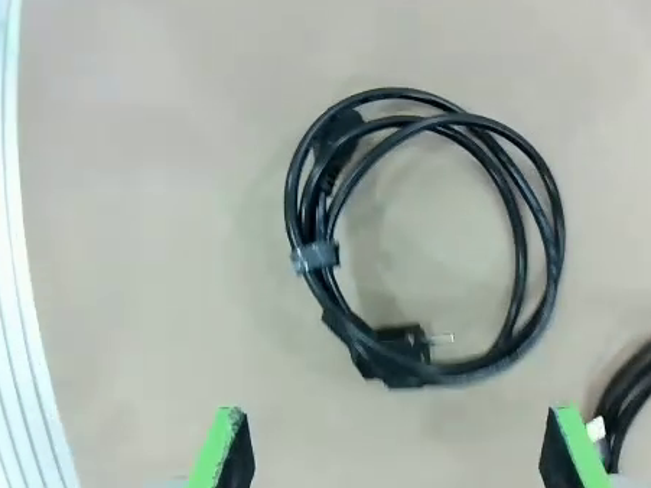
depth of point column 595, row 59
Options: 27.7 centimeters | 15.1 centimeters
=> 27.7 centimeters
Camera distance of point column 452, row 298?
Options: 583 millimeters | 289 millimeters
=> 289 millimeters
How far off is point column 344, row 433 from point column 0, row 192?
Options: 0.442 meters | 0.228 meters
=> 0.442 meters
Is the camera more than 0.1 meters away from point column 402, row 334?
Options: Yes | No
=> Yes
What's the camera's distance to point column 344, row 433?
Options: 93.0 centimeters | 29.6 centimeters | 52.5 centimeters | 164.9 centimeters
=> 29.6 centimeters
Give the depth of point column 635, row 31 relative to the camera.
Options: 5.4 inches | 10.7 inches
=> 10.7 inches
